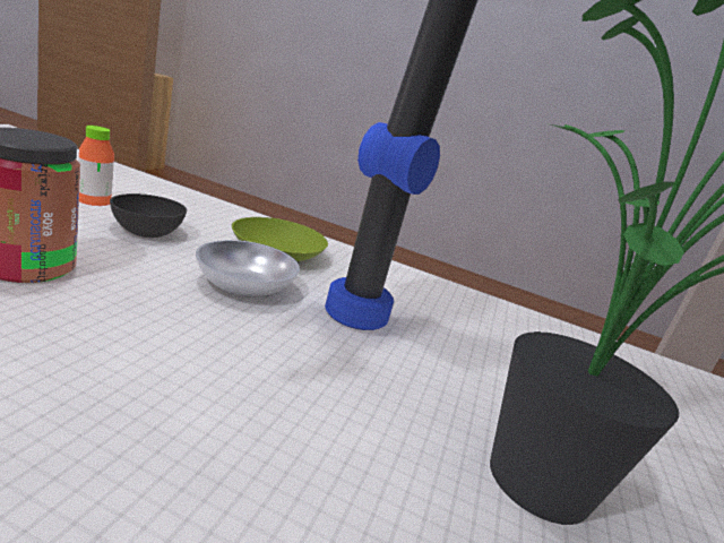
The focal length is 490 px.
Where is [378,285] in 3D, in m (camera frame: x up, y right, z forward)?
(-0.016, 0.019, 0.568)

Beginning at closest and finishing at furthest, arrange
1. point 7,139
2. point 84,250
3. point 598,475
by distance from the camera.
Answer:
point 598,475, point 7,139, point 84,250

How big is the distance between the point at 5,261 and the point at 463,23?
50.0cm

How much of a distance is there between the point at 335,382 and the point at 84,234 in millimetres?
396

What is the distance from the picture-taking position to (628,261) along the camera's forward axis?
0.34m

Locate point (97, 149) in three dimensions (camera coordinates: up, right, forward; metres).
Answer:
(0.173, -0.376, 0.696)

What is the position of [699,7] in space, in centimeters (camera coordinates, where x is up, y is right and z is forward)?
(16.1, 20.5, 29.8)

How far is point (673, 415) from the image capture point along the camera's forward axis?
335 mm

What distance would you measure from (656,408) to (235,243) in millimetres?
489

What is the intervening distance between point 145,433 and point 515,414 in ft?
0.88

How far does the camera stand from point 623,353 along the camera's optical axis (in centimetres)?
70.4

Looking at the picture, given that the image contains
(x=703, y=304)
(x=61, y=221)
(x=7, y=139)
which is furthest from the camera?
(x=703, y=304)

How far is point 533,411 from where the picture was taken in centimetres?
34.3

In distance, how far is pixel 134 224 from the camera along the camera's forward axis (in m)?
0.63

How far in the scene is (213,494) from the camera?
0.31 metres

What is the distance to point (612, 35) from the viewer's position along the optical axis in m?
0.29

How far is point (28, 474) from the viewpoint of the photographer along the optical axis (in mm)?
294

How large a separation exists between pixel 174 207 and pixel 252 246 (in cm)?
15.5

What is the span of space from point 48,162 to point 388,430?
15.49 inches

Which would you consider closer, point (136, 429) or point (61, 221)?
point (136, 429)

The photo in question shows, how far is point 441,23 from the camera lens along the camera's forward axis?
0.48m

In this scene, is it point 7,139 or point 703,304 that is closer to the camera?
point 7,139

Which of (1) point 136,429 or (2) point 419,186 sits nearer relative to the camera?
(1) point 136,429
